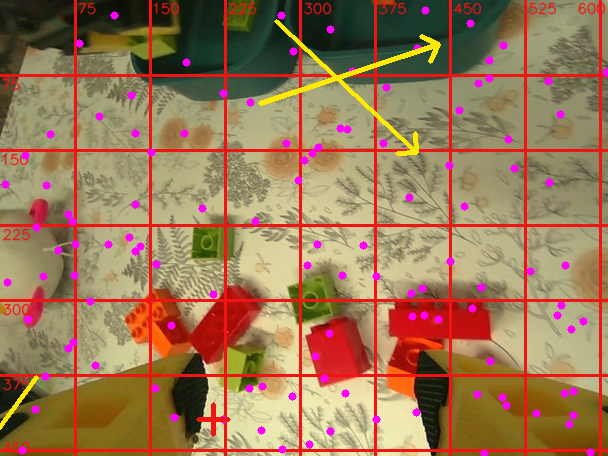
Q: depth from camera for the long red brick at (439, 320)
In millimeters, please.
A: 240
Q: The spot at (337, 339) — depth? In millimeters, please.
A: 265
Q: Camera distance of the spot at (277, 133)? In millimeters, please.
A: 353
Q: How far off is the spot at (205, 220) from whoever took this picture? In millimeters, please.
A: 372
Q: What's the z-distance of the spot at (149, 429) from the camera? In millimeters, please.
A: 62
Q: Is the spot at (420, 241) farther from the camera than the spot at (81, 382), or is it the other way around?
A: spot at (81, 382)
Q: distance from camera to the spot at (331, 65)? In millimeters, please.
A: 281
